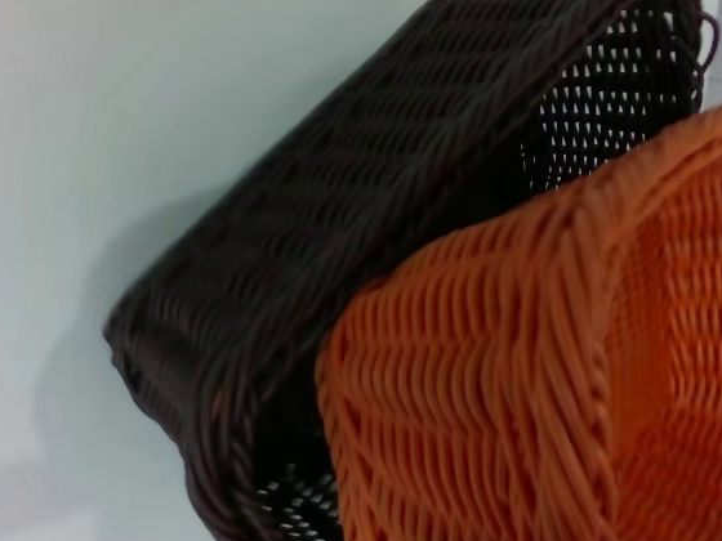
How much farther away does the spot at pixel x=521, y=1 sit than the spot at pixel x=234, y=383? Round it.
It's 9 cm farther away.

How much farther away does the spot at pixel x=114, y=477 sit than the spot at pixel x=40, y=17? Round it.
It's 8 cm farther away.

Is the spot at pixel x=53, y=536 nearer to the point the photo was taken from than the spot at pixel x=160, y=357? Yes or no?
no

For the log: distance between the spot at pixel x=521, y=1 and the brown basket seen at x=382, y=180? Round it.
I'd say 10 cm.

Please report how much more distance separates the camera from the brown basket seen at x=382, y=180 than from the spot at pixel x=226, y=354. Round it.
Something like 4 cm.

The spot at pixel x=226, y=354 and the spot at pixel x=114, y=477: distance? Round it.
They're about 13 cm apart.

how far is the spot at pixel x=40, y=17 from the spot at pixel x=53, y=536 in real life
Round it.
Roughly 19 cm in a straight line.

